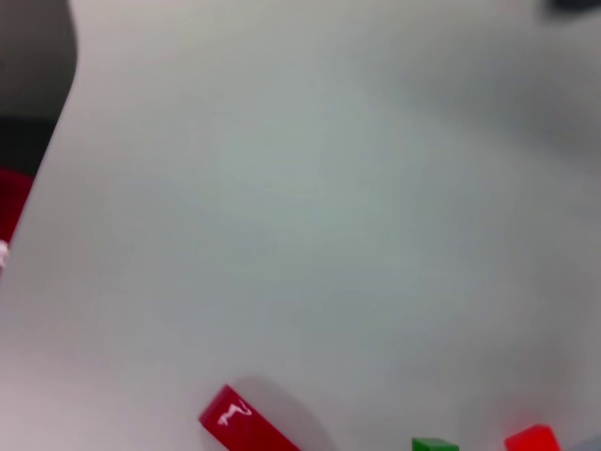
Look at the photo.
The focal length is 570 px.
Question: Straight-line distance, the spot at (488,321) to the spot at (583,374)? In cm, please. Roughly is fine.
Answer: 4 cm.

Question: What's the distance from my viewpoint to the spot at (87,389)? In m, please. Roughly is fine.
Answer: 0.20 m.

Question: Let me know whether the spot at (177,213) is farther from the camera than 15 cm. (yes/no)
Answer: Yes.

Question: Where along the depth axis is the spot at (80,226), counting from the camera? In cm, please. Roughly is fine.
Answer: 21 cm.

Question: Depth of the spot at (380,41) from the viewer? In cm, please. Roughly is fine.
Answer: 24 cm.

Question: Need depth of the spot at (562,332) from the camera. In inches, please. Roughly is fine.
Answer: 9 in.

